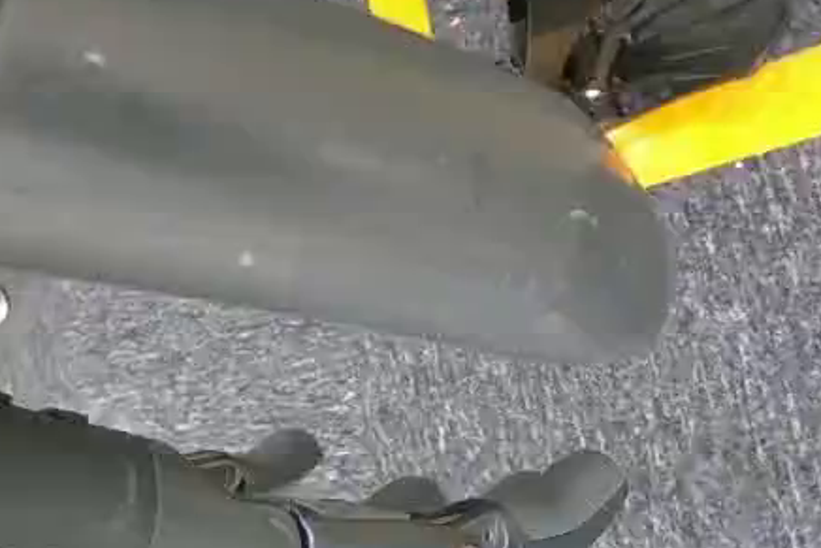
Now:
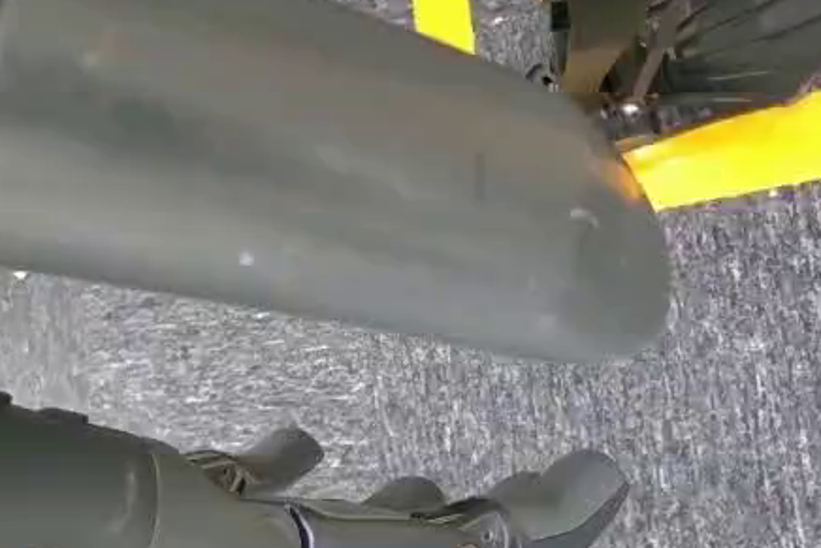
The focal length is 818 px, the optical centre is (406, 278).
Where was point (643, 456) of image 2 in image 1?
[636, 436]
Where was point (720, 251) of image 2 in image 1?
[692, 226]
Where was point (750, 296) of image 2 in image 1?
[726, 268]
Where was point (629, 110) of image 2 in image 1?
[592, 94]
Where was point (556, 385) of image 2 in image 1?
[544, 374]
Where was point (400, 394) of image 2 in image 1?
[390, 400]
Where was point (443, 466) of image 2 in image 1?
[439, 465]
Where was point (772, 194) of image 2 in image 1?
[738, 166]
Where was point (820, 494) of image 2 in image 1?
[812, 455]
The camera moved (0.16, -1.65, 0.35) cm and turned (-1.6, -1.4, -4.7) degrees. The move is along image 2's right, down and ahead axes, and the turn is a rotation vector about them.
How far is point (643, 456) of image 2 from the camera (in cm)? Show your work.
Match in image 1: (636, 436)
Lens distortion: small
With the camera's turn undone = (636, 436) rotated by (1.6, 1.4, 4.7) degrees = (644, 433)
Disparity in y = 433 - 456 = -23 px
Pixels from centre = 433 - 278 = 155 px
Depth = (focal length * move down - pixels from centre * move ahead) / disparity = (818 * (-1.65) - 155 * 0.35) / (-23) = (-1349.7 - 54.25) / (-23) = -1403.95 / (-23) = 61.0 cm
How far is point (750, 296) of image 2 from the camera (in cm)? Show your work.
Match in image 1: (726, 268)
Lens distortion: small
With the camera's turn undone = (726, 268) rotated by (1.6, 1.4, 4.7) degrees = (750, 272)
Disparity in y = 272 - 296 = -24 px
Pixels from centre = 272 - 278 = -6 px
Depth = (focal length * move down - pixels from centre * move ahead) / disparity = (818 * (-1.65) - (-6) * 0.35) / (-24) = (-1349.7 - (-2.1)) / (-24) = -1347.6 / (-24) = 56.1 cm
